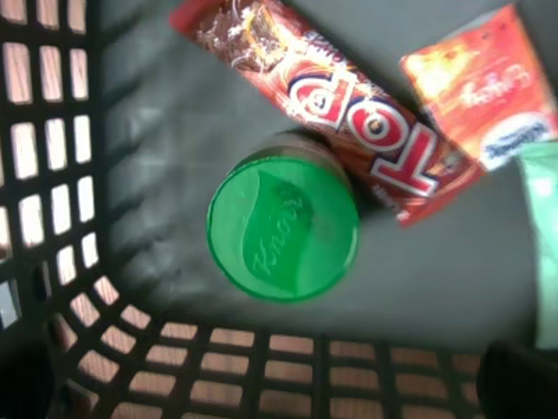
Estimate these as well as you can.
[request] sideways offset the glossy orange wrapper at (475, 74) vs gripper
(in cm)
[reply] 10.3 right
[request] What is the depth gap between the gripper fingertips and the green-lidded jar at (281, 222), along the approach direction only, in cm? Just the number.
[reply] 6.8
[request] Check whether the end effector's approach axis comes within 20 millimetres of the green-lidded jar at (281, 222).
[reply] yes
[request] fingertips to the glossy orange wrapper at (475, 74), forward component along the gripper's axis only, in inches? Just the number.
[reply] 5.9
